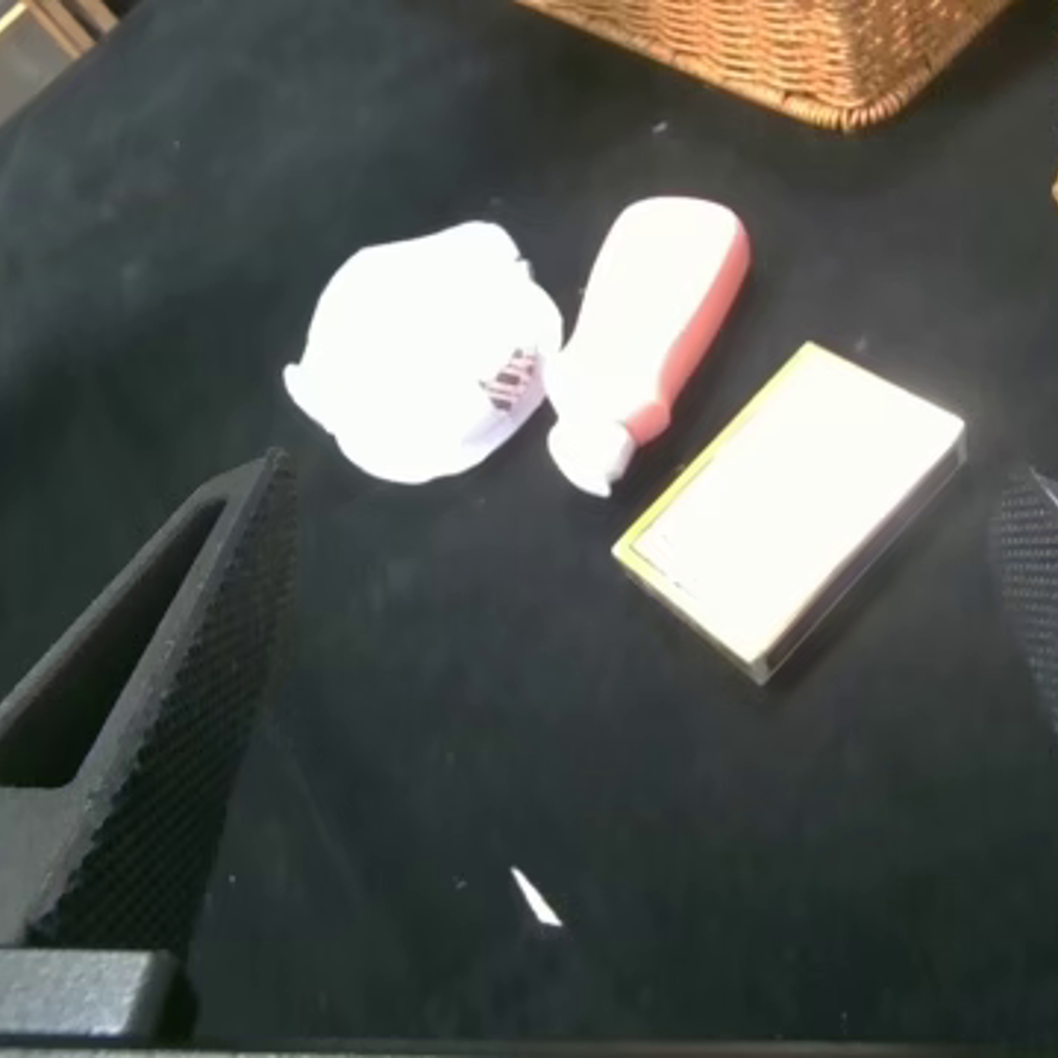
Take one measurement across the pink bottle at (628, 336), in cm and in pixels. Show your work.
Real span ≈ 4.7 cm
Edges: (580, 312), (696, 370)
Span in pixels = √((696 - 580)² + (370 - 312)²) = 130 px
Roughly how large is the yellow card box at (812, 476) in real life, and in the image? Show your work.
Real span ≈ 9.6 cm
Edges: (686, 617), (895, 386)
Span in pixels = √((895 - 686)² + (617 - 386)²) = 312 px
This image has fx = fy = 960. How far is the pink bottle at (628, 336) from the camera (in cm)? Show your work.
Distance from the camera = focal length · real span / span in pixels = 960 · 4.7 / 130 = 34.7 cm
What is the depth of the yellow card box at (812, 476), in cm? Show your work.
Distance from the camera = focal length · real span / span in pixels = 960 · 9.6 / 312 = 29.5 cm
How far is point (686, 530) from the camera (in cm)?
29.6
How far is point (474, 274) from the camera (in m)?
0.365
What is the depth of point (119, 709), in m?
0.087
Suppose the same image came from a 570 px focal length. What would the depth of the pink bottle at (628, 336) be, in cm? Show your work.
Distance from the camera = focal length · real span / span in pixels = 570 · 4.7 / 130 = 20.6 cm
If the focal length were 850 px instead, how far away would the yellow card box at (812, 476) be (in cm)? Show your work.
Distance from the camera = focal length · real span / span in pixels = 850 · 9.6 / 312 = 26.2 cm
